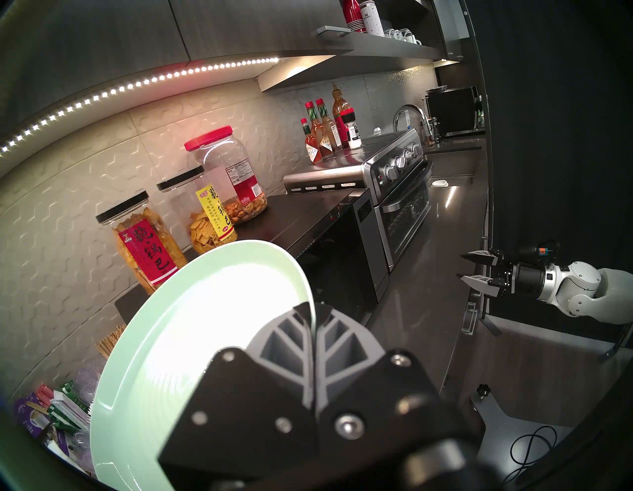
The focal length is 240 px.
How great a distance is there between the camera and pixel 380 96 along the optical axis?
1403mm

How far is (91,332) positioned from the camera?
17.81 inches

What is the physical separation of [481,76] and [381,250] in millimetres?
736

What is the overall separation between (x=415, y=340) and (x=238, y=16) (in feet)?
2.277

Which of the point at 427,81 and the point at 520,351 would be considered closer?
the point at 520,351

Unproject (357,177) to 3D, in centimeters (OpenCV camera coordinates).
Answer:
(10.5, -16.4, 58.0)

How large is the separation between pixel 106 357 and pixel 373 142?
92.9 centimetres

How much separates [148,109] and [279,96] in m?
0.462

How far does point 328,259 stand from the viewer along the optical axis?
1.455 feet

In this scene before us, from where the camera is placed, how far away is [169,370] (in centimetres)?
16.4

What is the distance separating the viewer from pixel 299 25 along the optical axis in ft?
1.306

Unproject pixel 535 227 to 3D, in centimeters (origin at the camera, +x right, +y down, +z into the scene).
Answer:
(93.6, -7.0, 88.4)

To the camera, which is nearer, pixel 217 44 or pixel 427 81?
pixel 217 44

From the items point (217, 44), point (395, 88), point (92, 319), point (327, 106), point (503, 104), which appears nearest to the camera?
point (217, 44)

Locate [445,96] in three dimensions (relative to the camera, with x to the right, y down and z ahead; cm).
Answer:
(101.8, -115.2, 169.5)

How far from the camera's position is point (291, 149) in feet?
2.911

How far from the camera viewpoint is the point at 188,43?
25.8cm

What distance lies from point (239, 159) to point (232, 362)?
1.864 ft

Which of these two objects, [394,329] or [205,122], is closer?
[394,329]

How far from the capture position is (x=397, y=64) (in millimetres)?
1167

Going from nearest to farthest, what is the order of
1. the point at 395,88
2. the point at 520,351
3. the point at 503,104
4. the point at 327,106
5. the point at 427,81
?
1. the point at 503,104
2. the point at 327,106
3. the point at 520,351
4. the point at 395,88
5. the point at 427,81

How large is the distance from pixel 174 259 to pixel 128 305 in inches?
5.47

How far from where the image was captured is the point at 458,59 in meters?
1.853
